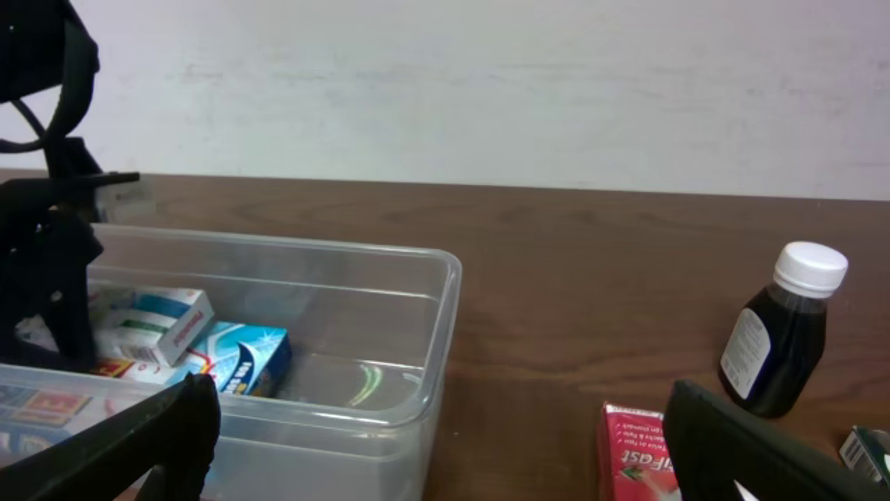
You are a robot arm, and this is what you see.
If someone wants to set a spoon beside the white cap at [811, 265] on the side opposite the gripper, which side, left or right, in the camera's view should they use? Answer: Right.
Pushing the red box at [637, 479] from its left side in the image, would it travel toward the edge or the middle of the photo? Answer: The edge.
